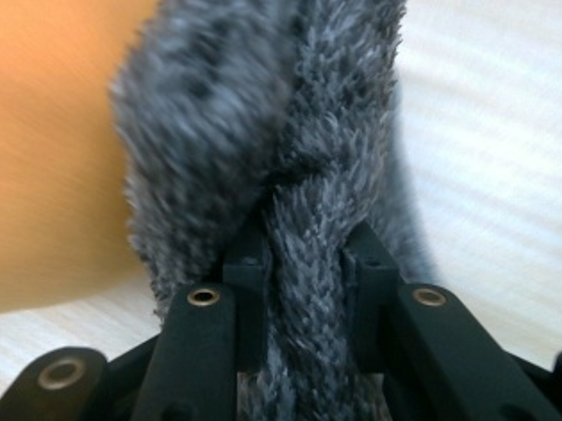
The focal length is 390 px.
- Let me know the depth of the surface at (172, 261). In mm, please. Digits only.
= 81
- How far away does the surface at (487, 214) sit from the point where this was shot, in mm? Digits only.
= 130
- What distance is the surface at (473, 257) from the camera at, in mm? Digits only.
= 126
- Not the pixel distance, the real one: how far is the surface at (473, 257) from the surface at (20, 368), in mm? Digits only.
= 147
- I want to know how far the surface at (543, 338) is from the camera. In mm, please. Digits only.
= 121
- Find the distance between the surface at (239, 127) and the camera. In mm, please. Digits only.
= 72
- Tell me the distance between the camera and the surface at (341, 93). In mm, please. Digits only.
= 81
- what is distance of the surface at (20, 368) to the camera
In mm, please. Digits only.
= 116
